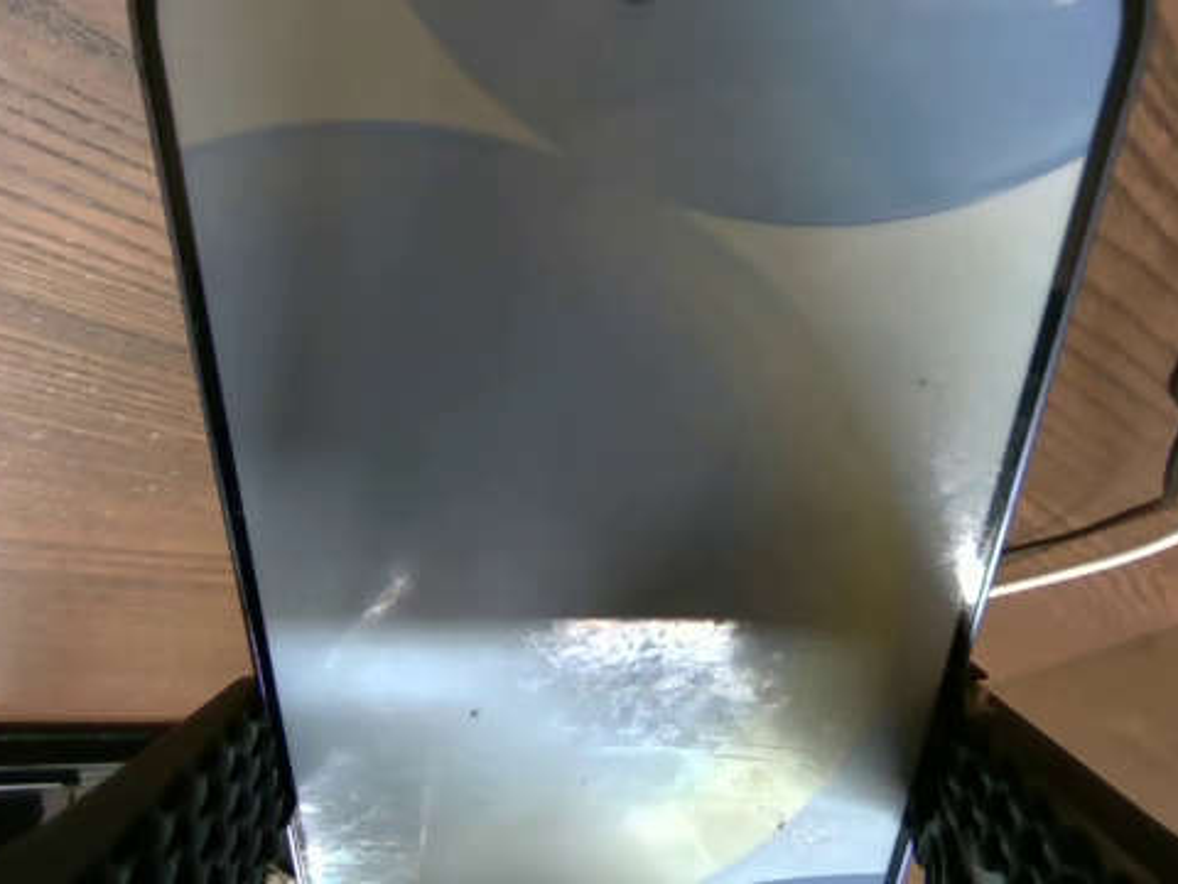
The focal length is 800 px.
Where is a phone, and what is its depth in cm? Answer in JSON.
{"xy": [629, 254], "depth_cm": 6.5}
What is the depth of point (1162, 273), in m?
0.212
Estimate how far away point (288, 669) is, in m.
0.084
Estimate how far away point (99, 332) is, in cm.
16.0
